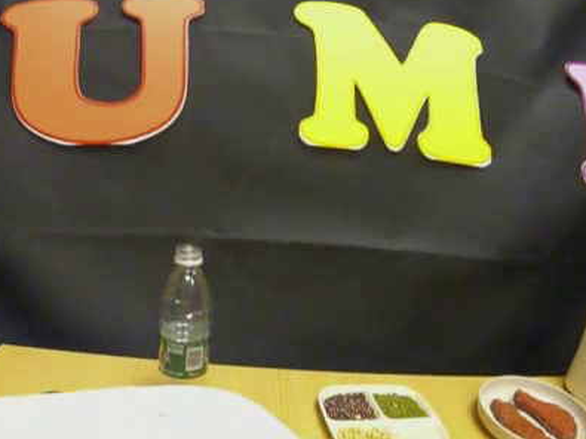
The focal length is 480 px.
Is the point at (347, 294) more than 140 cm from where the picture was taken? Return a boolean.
False
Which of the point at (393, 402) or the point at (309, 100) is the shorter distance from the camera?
The point at (393, 402).
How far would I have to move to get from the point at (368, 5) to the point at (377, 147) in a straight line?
27.0 cm.
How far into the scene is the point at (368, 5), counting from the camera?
69.4 cm.
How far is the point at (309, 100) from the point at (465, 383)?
51.0 cm.
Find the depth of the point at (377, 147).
71.5 cm.
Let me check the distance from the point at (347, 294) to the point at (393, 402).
23.0 cm.
